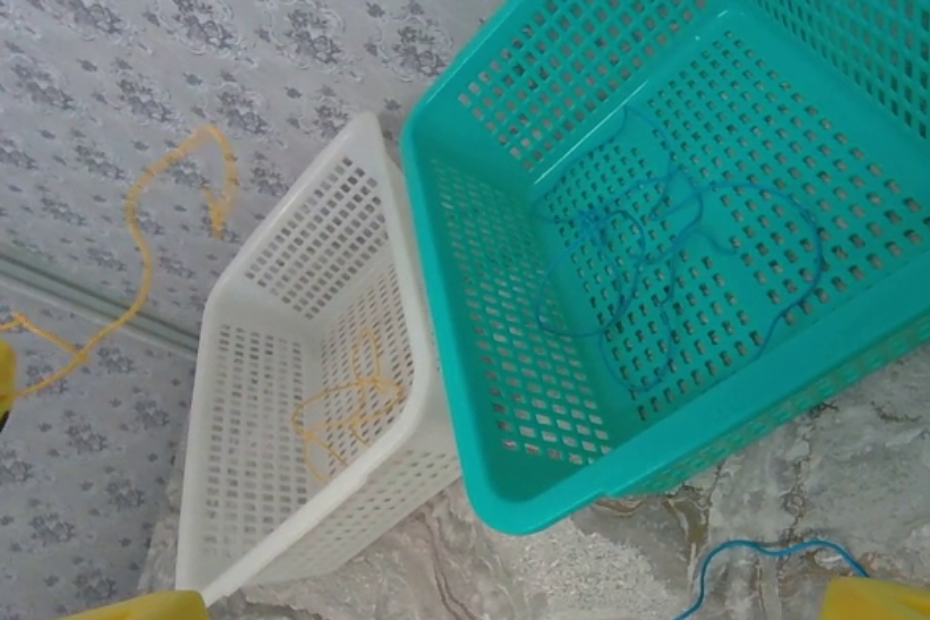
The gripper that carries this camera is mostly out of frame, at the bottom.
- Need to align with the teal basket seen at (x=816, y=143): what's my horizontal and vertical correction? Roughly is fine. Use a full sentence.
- Before approaching the teal basket, the arm must first move 17 cm to the right and 5 cm up.
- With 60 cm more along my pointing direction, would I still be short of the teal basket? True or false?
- False
